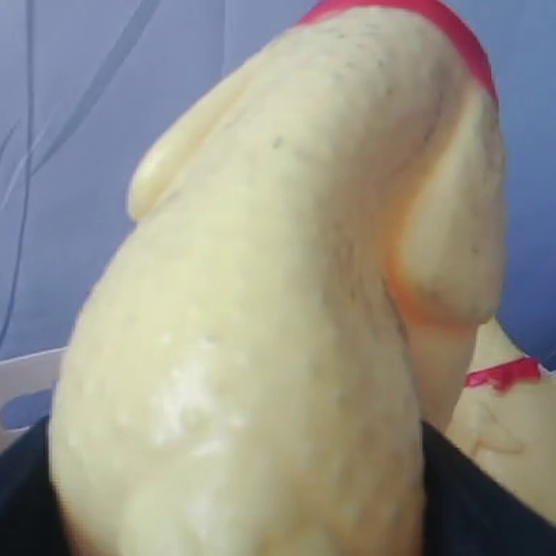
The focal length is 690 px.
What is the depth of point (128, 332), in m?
0.08
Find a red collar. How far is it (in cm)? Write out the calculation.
Location: (506, 375)
Opposite edges: (472, 386), (540, 366)
Apparent size = √((540 - 472)² + (386 - 366)²) = 71 px
True size ≈ 3.7 cm
Distance = focal length × true size / apparent size = 690 × 3.7 / 71 = 36.0 cm
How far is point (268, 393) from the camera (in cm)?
7.7
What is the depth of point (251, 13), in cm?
48.5
